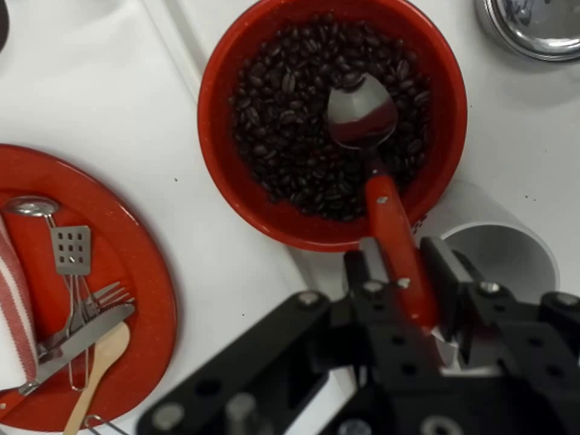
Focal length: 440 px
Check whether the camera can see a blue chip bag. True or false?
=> false
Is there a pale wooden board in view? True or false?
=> false
How far is the surface at (472, 214) from where the picture was taken?
=> approx. 9.8 inches
depth of the surface at (155, 180)
=> approx. 13.9 inches
Quick one: depth of the spoon @ (387, 206)? Answer "null" if you can't see it.
=> approx. 7.3 inches
Depth to the red bowl @ (213, 150), please. Answer "null" if you can't see it.
=> approx. 11.0 inches
Where in the image can you see the dark beans? Answer "null" if you can't see it.
=> (301, 145)
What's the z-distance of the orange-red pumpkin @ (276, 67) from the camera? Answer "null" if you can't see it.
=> null
